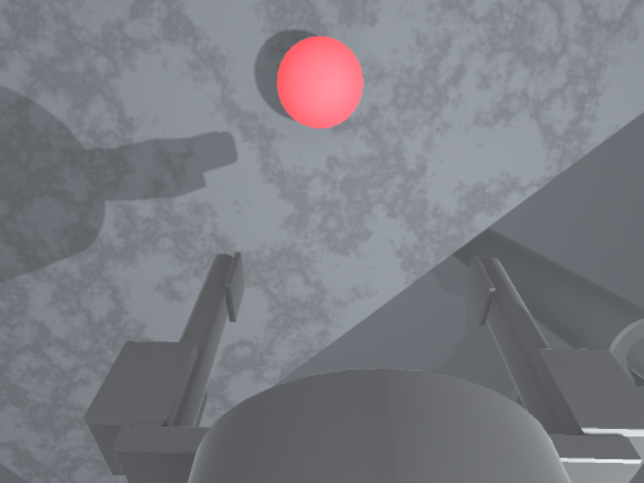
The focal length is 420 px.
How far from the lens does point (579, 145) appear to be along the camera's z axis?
400 millimetres

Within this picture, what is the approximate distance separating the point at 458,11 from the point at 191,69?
22.8 cm

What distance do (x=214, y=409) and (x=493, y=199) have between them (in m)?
0.35

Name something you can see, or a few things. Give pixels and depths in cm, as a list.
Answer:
- ball [320, 82]: 29.2 cm

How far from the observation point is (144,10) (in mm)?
323

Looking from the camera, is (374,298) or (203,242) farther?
(374,298)

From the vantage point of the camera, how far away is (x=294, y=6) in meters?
0.34

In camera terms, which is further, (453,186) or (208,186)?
(453,186)

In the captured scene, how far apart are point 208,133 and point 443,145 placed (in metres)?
0.21

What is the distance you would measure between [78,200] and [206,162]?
0.11m

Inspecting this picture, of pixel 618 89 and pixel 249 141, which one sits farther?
pixel 618 89

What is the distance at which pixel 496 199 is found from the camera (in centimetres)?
40.6

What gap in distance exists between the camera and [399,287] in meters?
0.42

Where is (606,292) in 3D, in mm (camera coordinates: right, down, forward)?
(350, 63, 511)

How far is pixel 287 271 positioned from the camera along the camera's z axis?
0.40m

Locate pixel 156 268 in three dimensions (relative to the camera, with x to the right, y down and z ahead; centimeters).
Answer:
(-15.3, 2.5, 38.4)

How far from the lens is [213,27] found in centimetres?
33.2

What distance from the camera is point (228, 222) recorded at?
380mm
